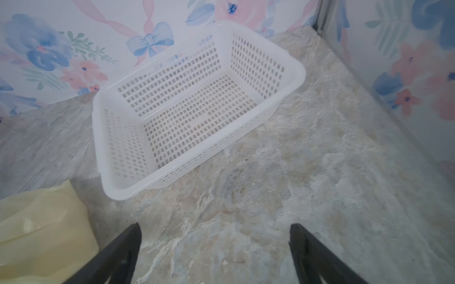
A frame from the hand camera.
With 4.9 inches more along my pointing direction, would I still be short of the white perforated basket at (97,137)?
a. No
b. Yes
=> b.
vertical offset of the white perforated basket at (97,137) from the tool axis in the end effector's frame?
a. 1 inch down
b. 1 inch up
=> a.
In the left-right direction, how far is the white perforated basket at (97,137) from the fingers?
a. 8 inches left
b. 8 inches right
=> a.
